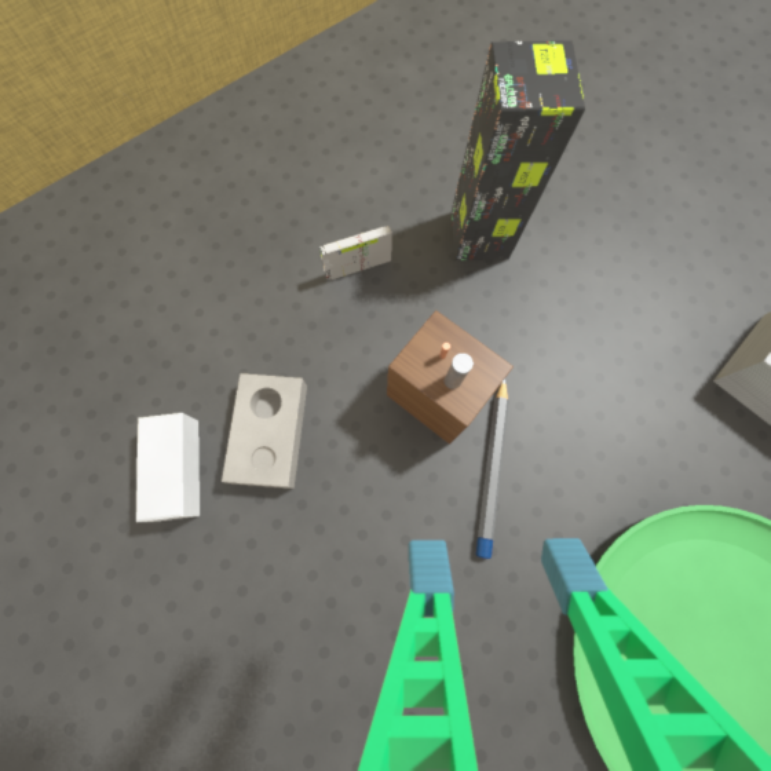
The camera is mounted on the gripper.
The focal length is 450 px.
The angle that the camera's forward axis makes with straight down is 16°.
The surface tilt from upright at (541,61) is 90°.
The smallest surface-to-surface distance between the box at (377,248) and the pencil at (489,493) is 13.5 centimeters.
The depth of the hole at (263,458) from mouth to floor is 0.4 centimeters.
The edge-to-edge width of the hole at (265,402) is 2.3 centimeters.
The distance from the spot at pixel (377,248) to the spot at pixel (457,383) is 14.8 centimeters.
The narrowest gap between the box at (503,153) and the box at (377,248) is 5.4 centimeters.
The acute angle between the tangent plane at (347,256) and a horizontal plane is 90°.
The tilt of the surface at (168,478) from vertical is 90°.
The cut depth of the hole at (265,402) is 1.7 centimeters.
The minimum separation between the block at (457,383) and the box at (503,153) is 8.3 centimeters.
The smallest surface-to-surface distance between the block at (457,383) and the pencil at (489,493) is 0.5 centimeters.
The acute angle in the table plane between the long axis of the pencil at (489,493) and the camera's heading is 8°.
